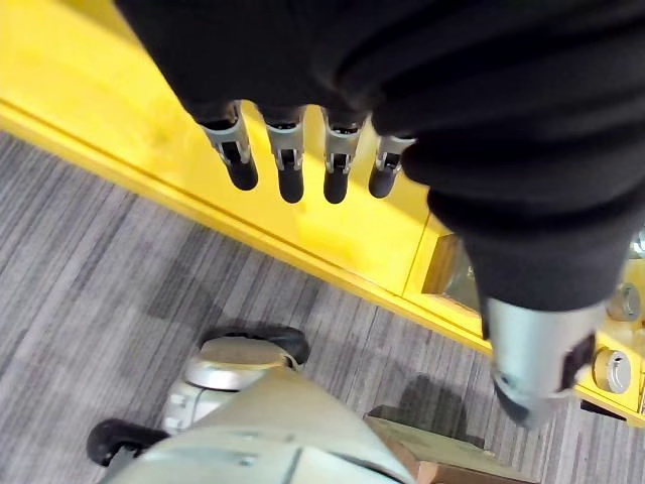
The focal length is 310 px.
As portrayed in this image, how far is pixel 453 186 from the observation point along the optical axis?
0.207 feet

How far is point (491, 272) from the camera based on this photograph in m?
0.07

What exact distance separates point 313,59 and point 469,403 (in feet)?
2.83

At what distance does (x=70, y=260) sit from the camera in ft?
1.67

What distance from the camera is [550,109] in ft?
0.15

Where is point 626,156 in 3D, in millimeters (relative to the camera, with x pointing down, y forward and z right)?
(-16, 49, 46)

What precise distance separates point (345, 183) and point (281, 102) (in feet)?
0.35

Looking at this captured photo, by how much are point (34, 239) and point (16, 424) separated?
0.931 feet

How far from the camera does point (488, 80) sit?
0.157 ft

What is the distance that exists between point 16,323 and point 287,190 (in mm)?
546

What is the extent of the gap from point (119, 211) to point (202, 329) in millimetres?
246

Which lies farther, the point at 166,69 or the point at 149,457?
the point at 149,457

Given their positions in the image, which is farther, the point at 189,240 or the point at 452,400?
the point at 452,400

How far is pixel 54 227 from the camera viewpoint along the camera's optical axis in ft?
1.67

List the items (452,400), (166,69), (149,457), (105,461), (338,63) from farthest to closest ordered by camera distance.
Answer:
(452,400) > (105,461) > (149,457) > (166,69) > (338,63)

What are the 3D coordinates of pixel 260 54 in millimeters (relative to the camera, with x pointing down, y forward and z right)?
(-47, 73, -16)

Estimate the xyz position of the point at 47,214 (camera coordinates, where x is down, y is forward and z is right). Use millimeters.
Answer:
(-74, 505, -451)

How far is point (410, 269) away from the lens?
1.694 ft

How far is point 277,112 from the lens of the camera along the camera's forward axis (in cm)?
12.5

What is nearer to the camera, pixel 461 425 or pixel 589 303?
pixel 589 303

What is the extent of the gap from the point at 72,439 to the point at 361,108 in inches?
26.38

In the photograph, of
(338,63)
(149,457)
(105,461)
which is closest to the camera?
(338,63)

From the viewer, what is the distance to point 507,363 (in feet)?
0.28
